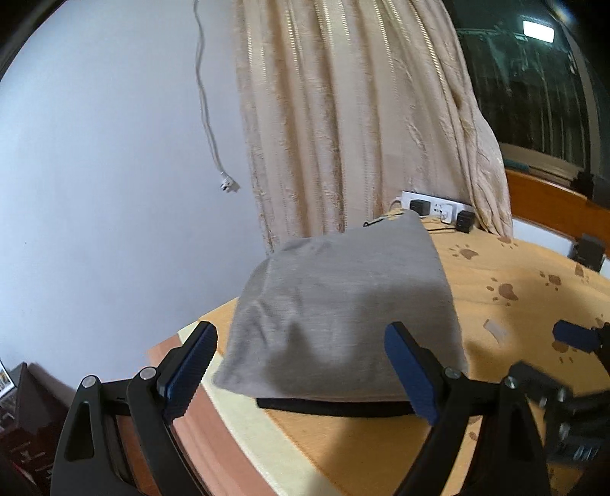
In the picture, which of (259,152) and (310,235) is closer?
(259,152)

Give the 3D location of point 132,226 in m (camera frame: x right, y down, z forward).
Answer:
(-0.606, -0.115, 0.683)

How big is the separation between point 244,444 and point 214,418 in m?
0.043

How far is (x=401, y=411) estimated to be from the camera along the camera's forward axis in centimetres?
15.7

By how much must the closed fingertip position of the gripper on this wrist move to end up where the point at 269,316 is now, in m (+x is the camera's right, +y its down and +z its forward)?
(-0.027, 0.017, 0.072)

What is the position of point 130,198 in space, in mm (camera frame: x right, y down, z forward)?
(-600, -212, 652)

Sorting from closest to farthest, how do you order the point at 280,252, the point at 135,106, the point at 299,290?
the point at 299,290 < the point at 280,252 < the point at 135,106

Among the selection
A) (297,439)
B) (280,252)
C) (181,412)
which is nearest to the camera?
(181,412)

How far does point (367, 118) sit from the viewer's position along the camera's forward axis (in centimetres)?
51.7

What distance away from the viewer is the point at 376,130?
552 mm

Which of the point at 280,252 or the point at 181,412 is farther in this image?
the point at 280,252

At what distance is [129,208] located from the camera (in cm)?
66.0

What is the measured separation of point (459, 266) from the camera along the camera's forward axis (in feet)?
1.127

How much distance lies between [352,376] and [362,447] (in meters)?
0.074

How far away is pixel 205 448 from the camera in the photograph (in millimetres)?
150

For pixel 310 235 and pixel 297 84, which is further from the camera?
pixel 310 235

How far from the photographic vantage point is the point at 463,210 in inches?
18.11

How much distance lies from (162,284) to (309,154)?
74.0 centimetres

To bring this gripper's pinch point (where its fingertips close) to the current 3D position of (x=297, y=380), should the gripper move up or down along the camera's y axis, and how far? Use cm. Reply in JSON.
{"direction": "down", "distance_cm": 5.9}

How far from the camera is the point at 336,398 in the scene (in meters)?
0.152

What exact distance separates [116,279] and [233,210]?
55.5cm

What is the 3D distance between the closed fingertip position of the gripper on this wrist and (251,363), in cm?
8.4

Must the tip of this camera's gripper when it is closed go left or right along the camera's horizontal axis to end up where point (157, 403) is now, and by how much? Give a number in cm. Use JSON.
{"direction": "left", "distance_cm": 4.5}

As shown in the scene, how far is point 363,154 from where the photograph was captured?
57.9cm

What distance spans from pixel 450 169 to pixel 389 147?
0.648 ft

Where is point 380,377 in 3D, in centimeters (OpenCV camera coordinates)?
(5.8, 8.7, 14.6)

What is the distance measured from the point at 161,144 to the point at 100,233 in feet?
1.286
